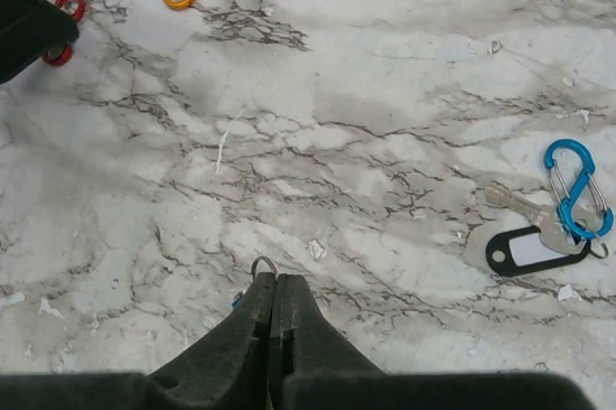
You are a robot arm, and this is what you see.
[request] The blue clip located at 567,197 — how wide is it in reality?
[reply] Somewhere near 0.8 inches.
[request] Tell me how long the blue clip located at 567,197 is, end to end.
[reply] About 2.0 inches, I think.
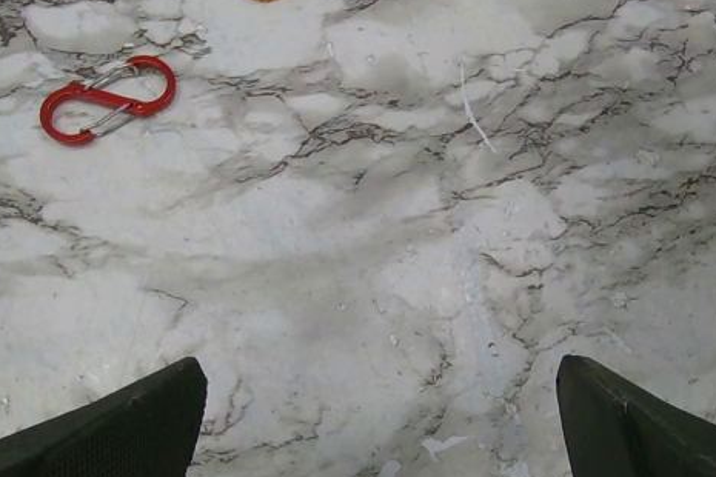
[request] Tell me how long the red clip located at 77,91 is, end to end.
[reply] About 2.0 inches, I think.
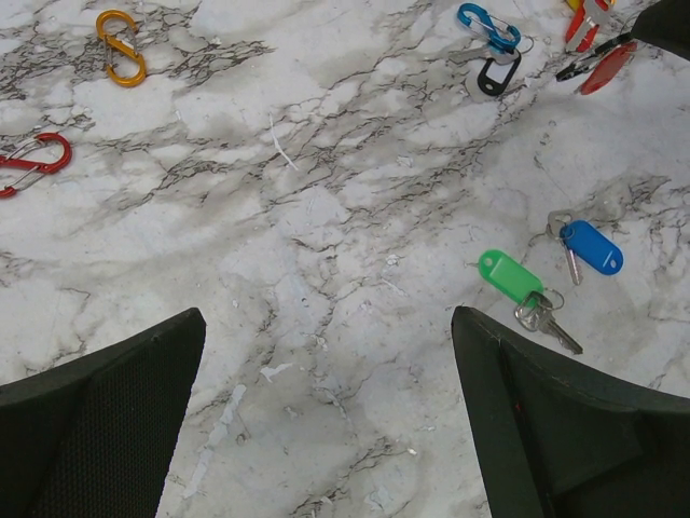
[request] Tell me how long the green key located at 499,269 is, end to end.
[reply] About 1.5 inches, I think.
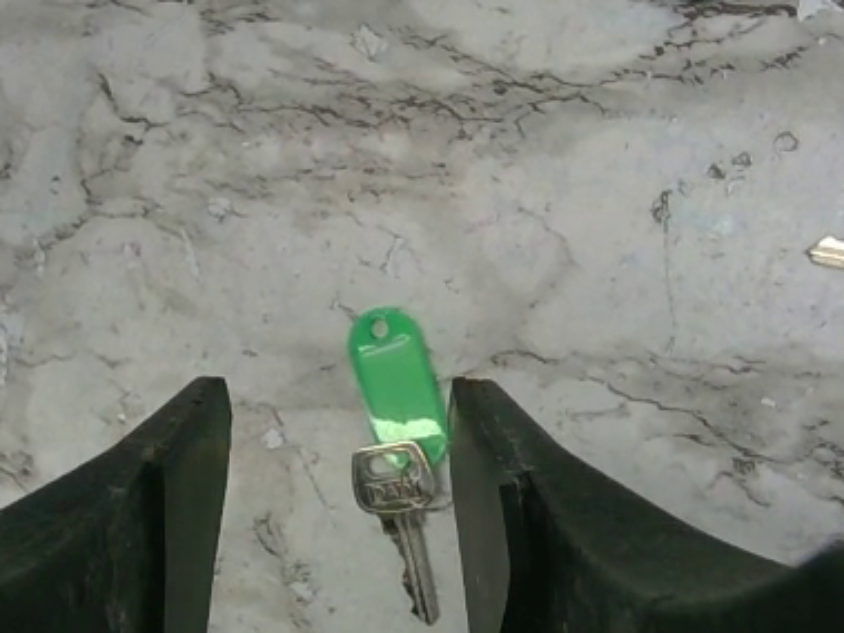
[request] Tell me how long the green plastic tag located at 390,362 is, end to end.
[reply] About 1.5 inches, I think.
